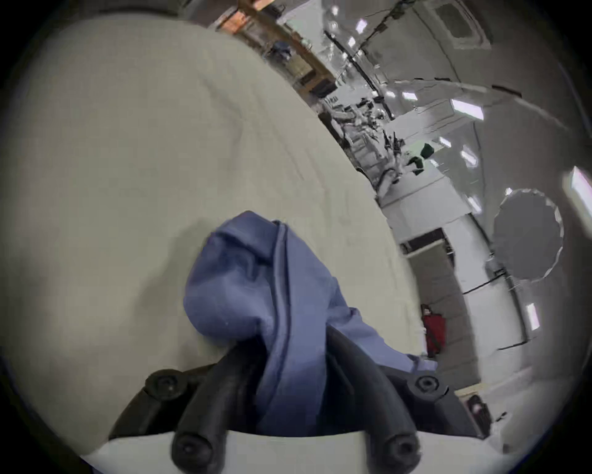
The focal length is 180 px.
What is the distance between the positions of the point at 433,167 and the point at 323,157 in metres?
3.913

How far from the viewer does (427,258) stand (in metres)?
1.177

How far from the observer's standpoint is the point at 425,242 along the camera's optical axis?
3.759 m

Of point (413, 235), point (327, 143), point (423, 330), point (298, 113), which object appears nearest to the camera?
point (298, 113)

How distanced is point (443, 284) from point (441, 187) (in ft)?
8.609

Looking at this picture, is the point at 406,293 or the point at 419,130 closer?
the point at 406,293

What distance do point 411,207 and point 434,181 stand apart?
0.797 metres

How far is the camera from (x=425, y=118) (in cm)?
366.1

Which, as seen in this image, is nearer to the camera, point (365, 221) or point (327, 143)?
point (365, 221)

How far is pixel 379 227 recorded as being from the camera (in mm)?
671

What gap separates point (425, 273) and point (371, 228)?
1008 mm

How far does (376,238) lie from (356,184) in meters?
0.260

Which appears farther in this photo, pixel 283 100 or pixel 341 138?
pixel 341 138

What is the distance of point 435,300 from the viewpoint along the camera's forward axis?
3.025 ft

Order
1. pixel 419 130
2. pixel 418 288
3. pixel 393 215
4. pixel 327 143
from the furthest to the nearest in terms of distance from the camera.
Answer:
pixel 419 130
pixel 393 215
pixel 418 288
pixel 327 143

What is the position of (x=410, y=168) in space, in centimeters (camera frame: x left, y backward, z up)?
(-160.3, -201.0, 97.4)

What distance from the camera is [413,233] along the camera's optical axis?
2.572 meters

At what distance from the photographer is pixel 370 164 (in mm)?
4281

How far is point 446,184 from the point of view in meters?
2.438

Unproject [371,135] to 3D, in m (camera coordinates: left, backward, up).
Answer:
(-1.940, -3.789, 2.661)

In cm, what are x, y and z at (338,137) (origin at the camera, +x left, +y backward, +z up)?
(-86.3, -313.3, 205.0)

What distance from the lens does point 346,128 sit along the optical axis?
13.166ft

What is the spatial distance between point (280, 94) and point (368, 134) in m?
4.478
